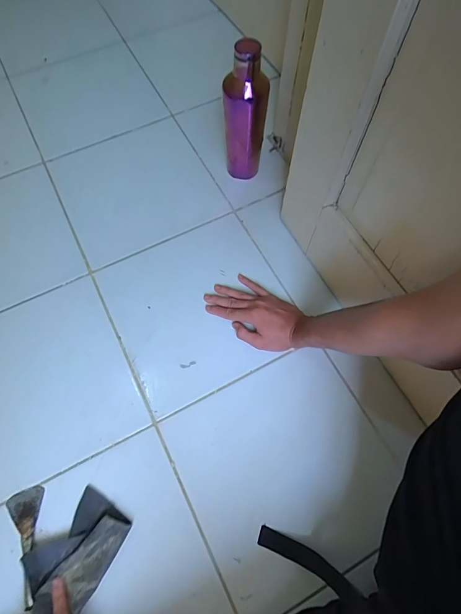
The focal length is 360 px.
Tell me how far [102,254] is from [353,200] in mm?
570

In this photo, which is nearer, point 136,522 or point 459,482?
point 459,482

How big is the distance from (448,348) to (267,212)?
1.633ft

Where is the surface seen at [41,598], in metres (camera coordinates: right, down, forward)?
(-0.239, 0.369, 0.460)

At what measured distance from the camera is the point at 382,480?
1.775 ft

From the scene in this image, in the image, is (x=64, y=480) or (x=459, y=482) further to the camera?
(x=64, y=480)

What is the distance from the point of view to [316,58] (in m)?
0.429

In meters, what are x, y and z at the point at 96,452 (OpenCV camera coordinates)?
(-0.203, 0.222, 0.555)

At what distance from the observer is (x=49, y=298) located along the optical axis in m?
0.658

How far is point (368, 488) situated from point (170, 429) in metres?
0.309

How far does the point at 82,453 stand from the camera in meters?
0.555

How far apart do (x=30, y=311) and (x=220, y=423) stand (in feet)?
1.281

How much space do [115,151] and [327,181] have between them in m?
0.513

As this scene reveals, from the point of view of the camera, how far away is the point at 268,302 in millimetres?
607

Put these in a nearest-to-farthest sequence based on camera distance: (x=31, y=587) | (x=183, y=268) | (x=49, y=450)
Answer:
(x=31, y=587) → (x=49, y=450) → (x=183, y=268)

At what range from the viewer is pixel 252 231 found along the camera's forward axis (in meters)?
0.710

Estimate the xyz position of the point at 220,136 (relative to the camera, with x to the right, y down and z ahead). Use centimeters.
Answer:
(-2.2, -36.8, 78.5)

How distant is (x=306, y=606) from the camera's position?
47.4 centimetres

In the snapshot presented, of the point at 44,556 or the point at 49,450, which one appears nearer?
the point at 44,556

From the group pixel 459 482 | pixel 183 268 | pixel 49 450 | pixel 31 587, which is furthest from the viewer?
pixel 183 268

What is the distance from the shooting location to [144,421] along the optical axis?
0.572 metres

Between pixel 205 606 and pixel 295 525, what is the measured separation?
0.518 feet

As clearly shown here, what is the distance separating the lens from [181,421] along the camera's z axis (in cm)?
57.0
